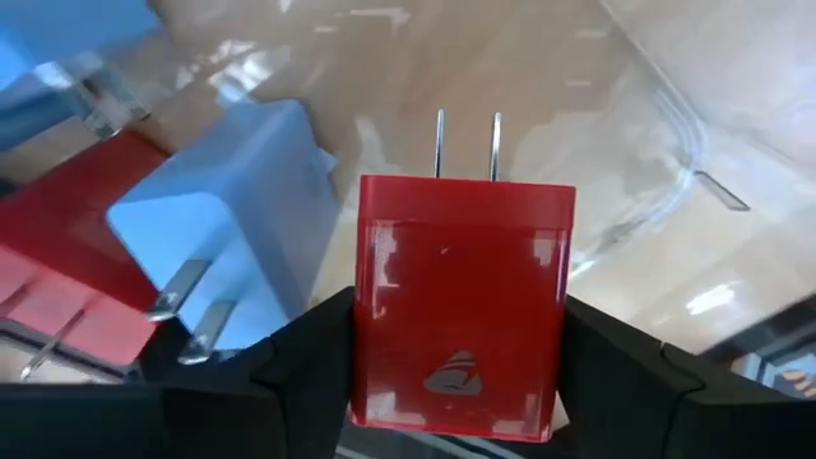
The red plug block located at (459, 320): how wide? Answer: about 4.4 cm
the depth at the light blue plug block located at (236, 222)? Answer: about 8.4 cm
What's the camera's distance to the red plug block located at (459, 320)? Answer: about 8.6 cm
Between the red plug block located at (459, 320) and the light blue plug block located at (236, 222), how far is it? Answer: about 5.0 cm
